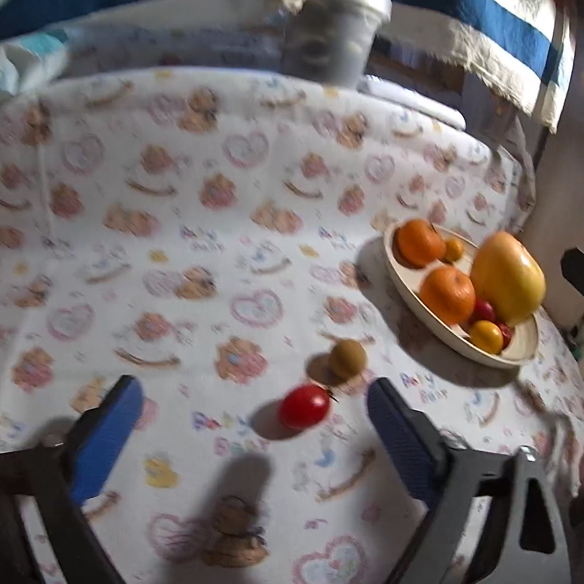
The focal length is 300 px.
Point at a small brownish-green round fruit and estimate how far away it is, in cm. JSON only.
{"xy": [348, 356], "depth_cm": 16.1}
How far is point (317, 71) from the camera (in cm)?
19.3
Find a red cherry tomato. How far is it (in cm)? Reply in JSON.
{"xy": [305, 406], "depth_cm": 13.5}
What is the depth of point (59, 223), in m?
0.21
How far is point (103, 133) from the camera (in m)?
0.18
